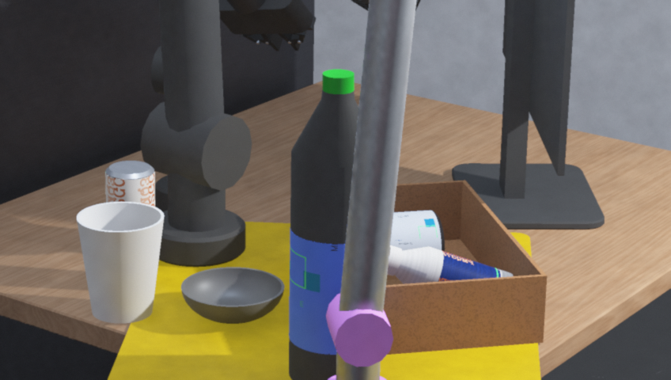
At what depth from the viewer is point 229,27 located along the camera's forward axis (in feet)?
8.646

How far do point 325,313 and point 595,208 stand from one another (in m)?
0.615

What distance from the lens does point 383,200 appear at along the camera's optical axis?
1.771m

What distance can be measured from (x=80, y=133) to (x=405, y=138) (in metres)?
0.445

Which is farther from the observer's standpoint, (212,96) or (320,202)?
(212,96)

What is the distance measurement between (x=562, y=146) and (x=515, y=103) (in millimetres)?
227

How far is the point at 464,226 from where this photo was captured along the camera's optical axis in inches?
90.21

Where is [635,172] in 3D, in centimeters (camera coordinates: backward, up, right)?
(-256.4, 2.2, 39.2)

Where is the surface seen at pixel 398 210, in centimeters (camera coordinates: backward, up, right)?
(-228.1, -2.4, 7.3)

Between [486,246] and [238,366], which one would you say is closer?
[238,366]

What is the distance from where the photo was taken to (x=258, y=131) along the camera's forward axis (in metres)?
2.703

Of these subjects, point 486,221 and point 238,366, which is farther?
point 486,221

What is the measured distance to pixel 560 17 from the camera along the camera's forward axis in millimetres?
2165

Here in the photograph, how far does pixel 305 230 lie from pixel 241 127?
36.1cm

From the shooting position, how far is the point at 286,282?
218.4 cm

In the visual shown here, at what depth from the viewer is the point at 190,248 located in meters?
2.210

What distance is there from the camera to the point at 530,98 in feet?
7.855
